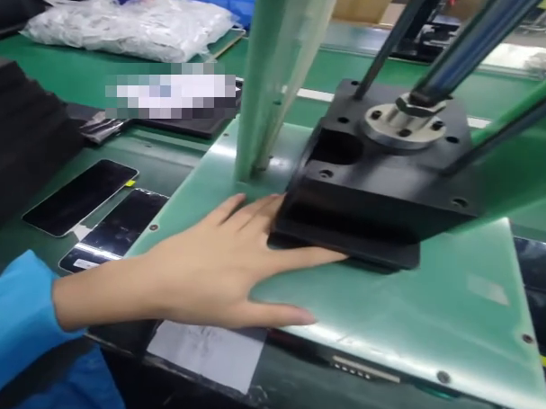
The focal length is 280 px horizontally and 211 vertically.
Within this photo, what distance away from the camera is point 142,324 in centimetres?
28.5

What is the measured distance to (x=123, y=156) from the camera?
410 millimetres

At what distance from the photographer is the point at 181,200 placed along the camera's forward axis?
0.844 feet

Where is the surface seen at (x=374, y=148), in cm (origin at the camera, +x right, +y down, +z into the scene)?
(6.5, -5.0, 19.4)

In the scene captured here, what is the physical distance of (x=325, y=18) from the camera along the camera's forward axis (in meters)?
0.172

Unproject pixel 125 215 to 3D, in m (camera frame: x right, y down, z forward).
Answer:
(-0.201, 0.020, 0.355)

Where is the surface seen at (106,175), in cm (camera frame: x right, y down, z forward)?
(-25.0, -5.7, 38.3)

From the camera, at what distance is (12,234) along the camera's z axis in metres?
0.313

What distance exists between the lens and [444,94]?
0.547 feet

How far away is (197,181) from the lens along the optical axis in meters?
0.273

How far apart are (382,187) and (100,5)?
40.26 inches

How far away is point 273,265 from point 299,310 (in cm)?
4.0

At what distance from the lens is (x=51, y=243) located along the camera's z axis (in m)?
0.316

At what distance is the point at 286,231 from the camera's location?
8.80 inches
